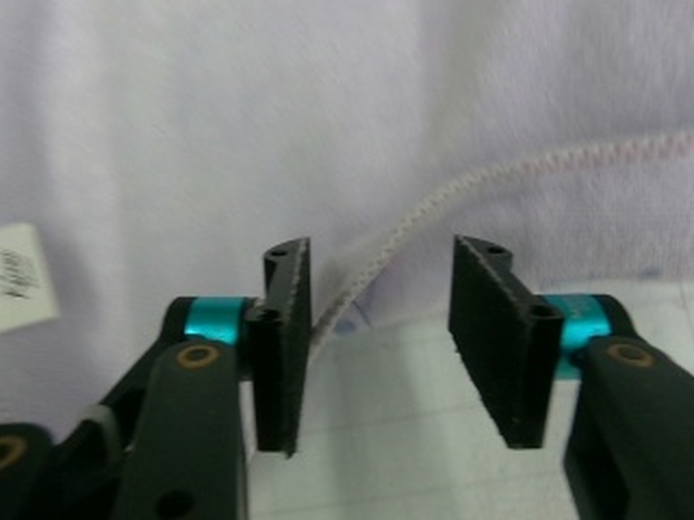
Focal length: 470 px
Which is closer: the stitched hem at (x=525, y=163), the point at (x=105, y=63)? stitched hem at (x=525, y=163)
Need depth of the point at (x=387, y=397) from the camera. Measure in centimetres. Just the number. 13.1
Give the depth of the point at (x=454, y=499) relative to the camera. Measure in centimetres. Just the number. 12.7
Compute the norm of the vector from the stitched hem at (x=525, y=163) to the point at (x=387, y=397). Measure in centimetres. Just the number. 7.4
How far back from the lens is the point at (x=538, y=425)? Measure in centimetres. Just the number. 7.8
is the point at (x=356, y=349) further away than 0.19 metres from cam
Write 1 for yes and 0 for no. 0
